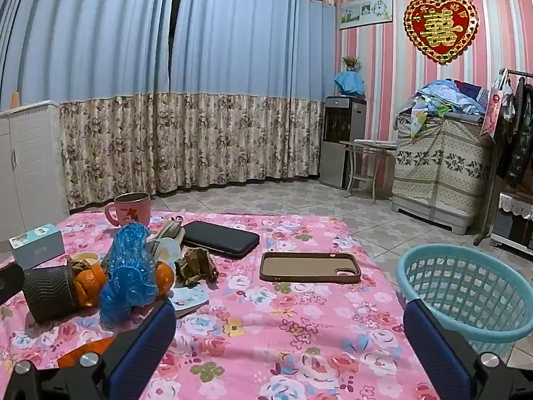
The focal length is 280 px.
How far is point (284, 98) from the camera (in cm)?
278.7
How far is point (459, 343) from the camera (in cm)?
7.1
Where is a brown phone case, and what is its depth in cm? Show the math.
Location: (309, 267)
Edges: (259, 267), (360, 268)
Size in the image = √((360 - 259)² + (268 - 267)²) = 101 px
True size ≈ 15.5 cm
Depth = focal length × true size / size in the image = 280 × 15.5 / 101 = 43.0 cm
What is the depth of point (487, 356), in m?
0.059
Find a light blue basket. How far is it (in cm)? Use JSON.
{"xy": [468, 292], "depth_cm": 43.2}
